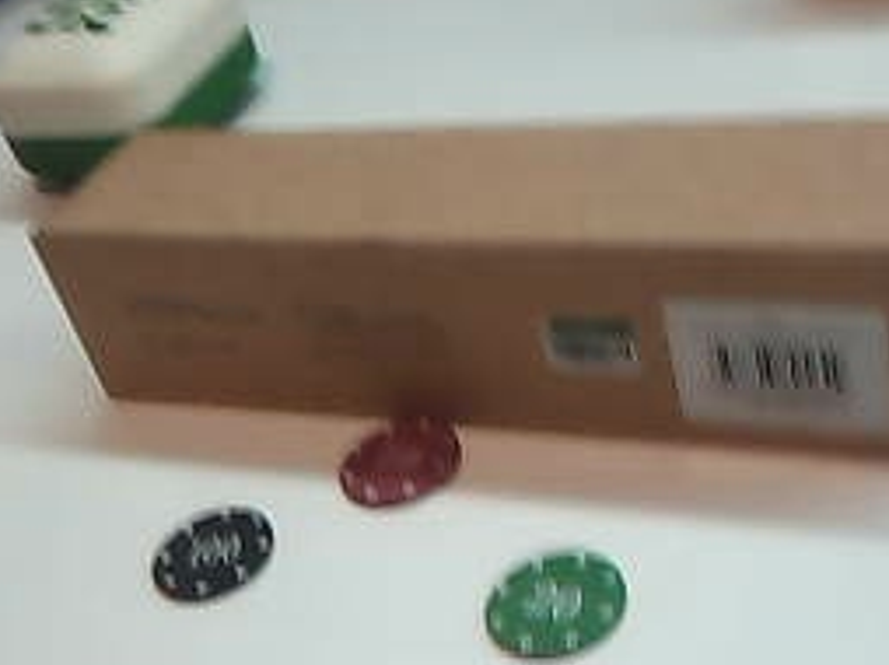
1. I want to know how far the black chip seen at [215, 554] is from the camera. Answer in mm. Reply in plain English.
In this image, the depth of the black chip seen at [215, 554] is roughly 480 mm.
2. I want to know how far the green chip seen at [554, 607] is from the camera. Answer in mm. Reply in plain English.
In this image, the depth of the green chip seen at [554, 607] is roughly 424 mm.
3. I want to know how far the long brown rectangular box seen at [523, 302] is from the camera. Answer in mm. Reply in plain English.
In this image, the depth of the long brown rectangular box seen at [523, 302] is roughly 449 mm.
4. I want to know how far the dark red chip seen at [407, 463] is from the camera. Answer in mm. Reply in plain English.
In this image, the depth of the dark red chip seen at [407, 463] is roughly 486 mm.
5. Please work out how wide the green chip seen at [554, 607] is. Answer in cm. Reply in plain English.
To fit around the green chip seen at [554, 607], the fingers should spread 3.9 cm.
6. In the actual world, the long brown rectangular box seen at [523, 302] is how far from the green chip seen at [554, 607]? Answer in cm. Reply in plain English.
Straight-line distance, the long brown rectangular box seen at [523, 302] to the green chip seen at [554, 607]: 8.9 cm.
